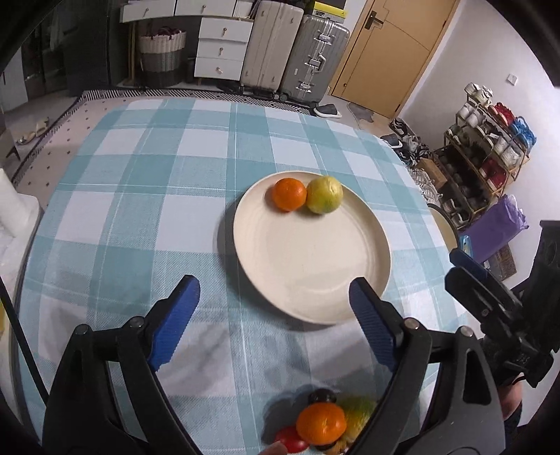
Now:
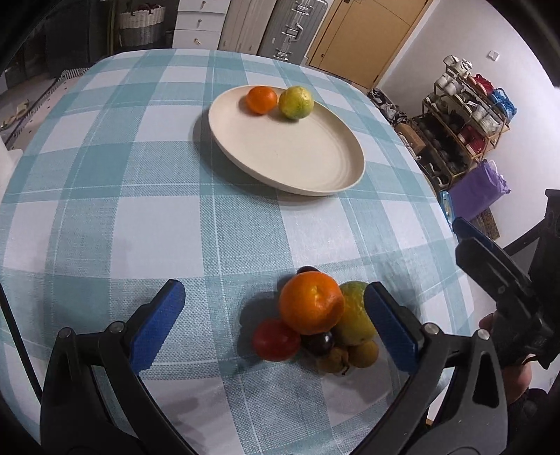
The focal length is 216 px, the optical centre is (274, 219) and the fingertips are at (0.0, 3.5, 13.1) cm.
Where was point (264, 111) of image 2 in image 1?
[291, 209]
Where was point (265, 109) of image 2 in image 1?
[292, 208]
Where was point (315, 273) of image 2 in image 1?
[326, 406]
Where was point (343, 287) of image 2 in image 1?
[349, 409]
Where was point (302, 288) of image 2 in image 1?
[314, 421]
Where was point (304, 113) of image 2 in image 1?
[332, 208]
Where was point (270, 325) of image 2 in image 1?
[287, 431]
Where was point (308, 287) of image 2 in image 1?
[319, 420]
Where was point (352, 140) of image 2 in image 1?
[380, 235]
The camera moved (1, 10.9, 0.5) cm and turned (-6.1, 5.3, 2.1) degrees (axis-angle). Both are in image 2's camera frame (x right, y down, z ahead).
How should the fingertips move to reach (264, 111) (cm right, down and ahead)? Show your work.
In image 1: (291, 209)
Lens distortion: too large to triangulate
Depth by eye ≈ 28.0 cm
Right of the camera ≈ -1.4 cm
Down from the camera ≈ -15.3 cm
From the fingertips = (right, down, depth) - fingertips = (-1.4, -15.3, 28.0) - (0.0, 3.5, 13.1) = (-1.4, -18.8, 14.9) cm
If I closed now, would that point be between the fingertips? no
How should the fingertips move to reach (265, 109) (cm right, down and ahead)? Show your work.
In image 1: (292, 208)
Lens distortion: too large to triangulate
Depth by eye ≈ 27.7 cm
Right of the camera ≈ -1.3 cm
Down from the camera ≈ -15.5 cm
From the fingertips = (right, down, depth) - fingertips = (-1.3, -15.5, 27.7) - (0.0, 3.5, 13.1) = (-1.3, -19.0, 14.6) cm
If I closed now, would that point be between the fingertips? no
